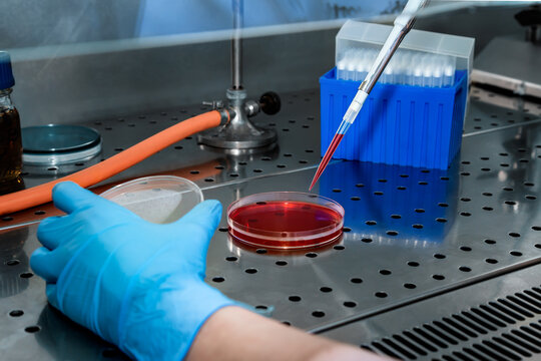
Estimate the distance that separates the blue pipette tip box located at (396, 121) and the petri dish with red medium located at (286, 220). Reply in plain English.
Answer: Straight-line distance, the blue pipette tip box located at (396, 121) to the petri dish with red medium located at (286, 220): 16.1 cm.
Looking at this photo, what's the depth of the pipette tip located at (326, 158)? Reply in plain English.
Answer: The pipette tip located at (326, 158) appears at a camera distance of 91.0 cm.
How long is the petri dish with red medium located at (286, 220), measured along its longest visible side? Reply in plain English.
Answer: The true length of the petri dish with red medium located at (286, 220), not its pixel size, is 8.9 cm.
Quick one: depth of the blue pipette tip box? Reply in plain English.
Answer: The range from the camera to the blue pipette tip box is 96.2 cm.
